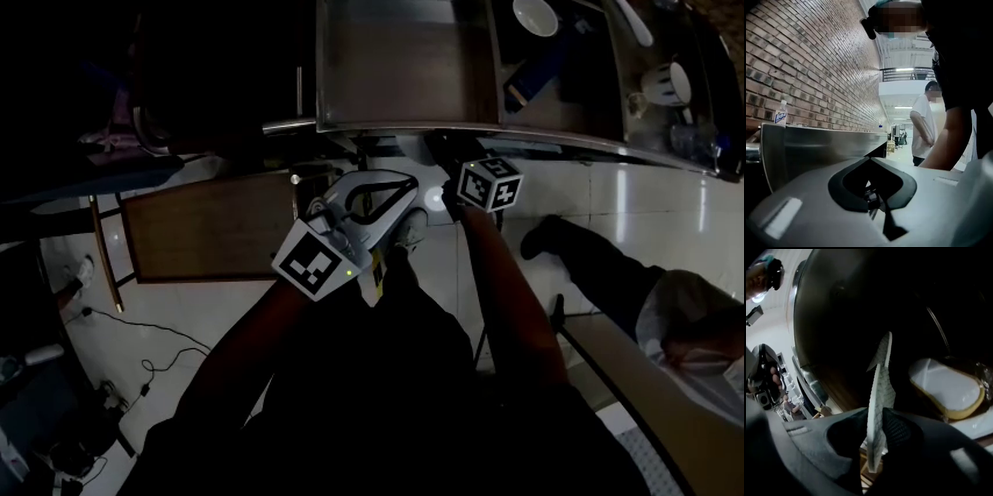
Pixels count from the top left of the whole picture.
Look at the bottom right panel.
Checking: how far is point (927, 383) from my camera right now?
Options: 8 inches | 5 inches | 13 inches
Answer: 5 inches
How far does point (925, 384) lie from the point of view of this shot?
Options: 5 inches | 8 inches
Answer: 5 inches
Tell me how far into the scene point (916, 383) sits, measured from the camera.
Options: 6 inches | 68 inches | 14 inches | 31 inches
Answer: 6 inches
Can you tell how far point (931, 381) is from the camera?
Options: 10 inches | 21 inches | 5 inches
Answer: 5 inches
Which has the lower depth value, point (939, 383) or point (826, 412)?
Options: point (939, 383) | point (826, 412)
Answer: point (939, 383)
